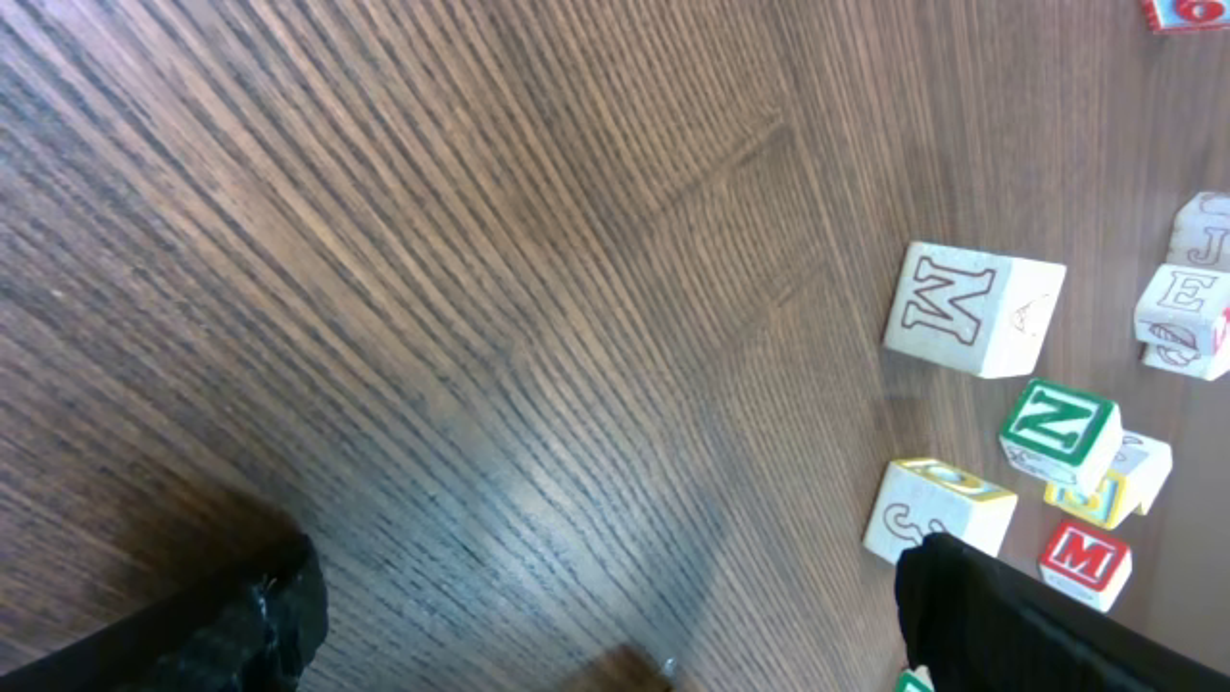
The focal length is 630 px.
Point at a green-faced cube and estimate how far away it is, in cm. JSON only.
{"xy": [1061, 433], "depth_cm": 23.2}
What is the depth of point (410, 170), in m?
0.090
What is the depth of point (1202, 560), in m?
0.526
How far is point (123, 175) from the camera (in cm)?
7.2
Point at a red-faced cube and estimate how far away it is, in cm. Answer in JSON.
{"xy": [1086, 558], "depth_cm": 32.1}
